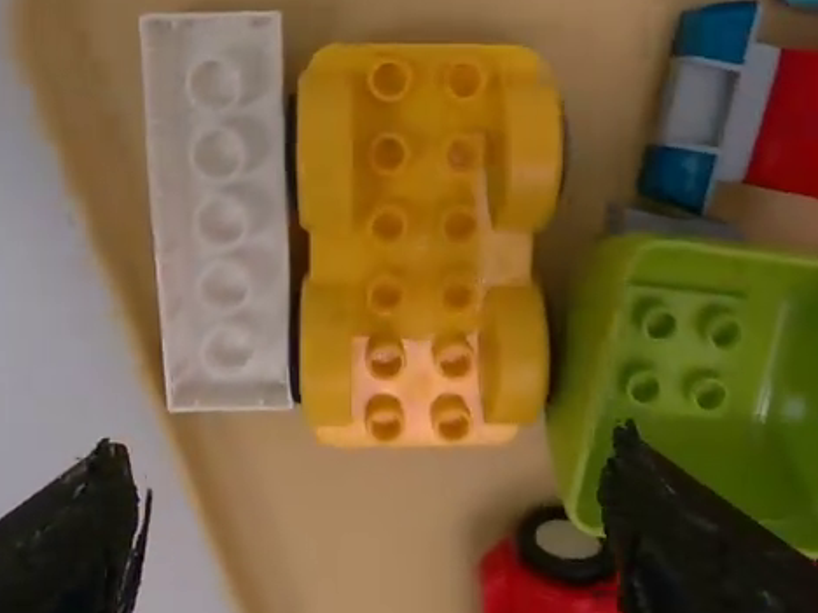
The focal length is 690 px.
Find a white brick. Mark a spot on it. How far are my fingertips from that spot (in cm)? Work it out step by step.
Where the fingertips would meet: pixel (359, 481), depth ≈ 9.5 cm
White brick: pixel (219, 210), depth ≈ 16.3 cm
Ahead = object depth − fingertip depth = 16.3 − 9.5 = 6.8 cm
Right of the fingertips ≈ -3.3 cm
Down from the fingertips ≈ -4.0 cm
Total distance = √(ahead² + right² + down²) = √(6.8² + (-3.3)² + (-4.0)²) = 8.6 cm
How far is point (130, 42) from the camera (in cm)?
16.9
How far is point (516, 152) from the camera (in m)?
0.146
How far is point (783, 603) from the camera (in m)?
0.056
